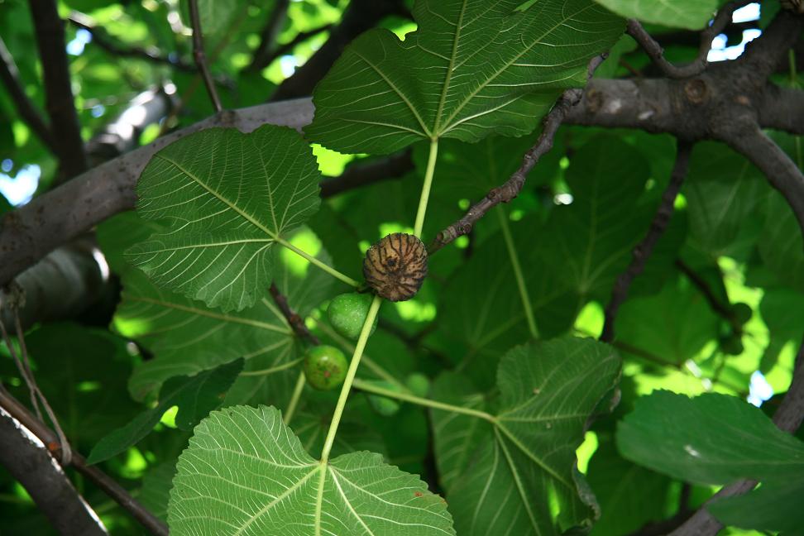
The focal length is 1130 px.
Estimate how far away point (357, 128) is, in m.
0.634
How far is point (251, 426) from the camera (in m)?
0.593
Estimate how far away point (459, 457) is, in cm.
85.5
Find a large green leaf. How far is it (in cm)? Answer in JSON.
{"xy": [225, 211], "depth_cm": 62.4}
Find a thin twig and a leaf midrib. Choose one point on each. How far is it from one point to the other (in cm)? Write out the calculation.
Thin twig: at (520, 173), depth ≈ 60.7 cm
Leaf midrib: at (222, 198), depth ≈ 61.8 cm
Offset across the image ≈ 16.3 cm
Depth offset = 61.8 − 60.7 = 1.1 cm
Distance = √(offset across the image² + depth offset²) = √(16.3² + 1.1²) = 16.3 cm
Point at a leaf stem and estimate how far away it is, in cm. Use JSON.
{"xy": [351, 377], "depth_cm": 59.6}
